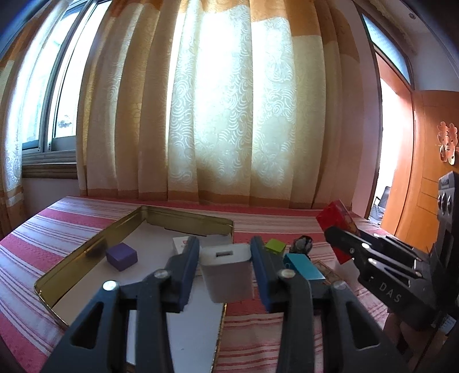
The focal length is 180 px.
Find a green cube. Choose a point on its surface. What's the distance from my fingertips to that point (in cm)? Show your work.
Where the fingertips would meet: pixel (224, 241), depth ~ 13.1 cm
Green cube: pixel (275, 246), depth ~ 28.8 cm
Ahead = object depth - fingertip depth = 28.8 - 13.1 = 15.7 cm
Right of the fingertips ~ 8.9 cm
Down from the fingertips ~ 5.2 cm
Distance = sqrt(ahead**2 + right**2 + down**2) = sqrt(15.7**2 + 8.9**2 + 5.2**2) = 18.8 cm
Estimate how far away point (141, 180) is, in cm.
47.3
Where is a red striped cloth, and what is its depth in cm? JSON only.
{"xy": [252, 338], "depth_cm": 14.2}
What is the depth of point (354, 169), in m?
0.580
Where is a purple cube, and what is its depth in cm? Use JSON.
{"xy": [121, 256], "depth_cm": 21.1}
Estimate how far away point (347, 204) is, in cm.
64.6
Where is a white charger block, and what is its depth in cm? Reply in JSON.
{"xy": [227, 271], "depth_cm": 10.8}
